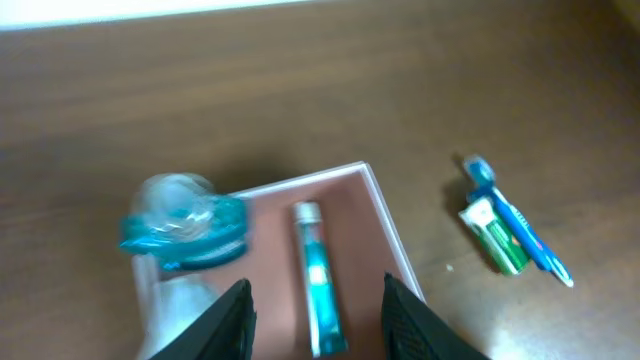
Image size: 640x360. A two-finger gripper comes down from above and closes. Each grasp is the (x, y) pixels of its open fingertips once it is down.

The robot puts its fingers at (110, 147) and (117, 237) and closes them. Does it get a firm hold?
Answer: No

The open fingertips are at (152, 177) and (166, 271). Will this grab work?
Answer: Yes

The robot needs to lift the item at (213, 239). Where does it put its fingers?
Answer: [[163, 172], [209, 264]]

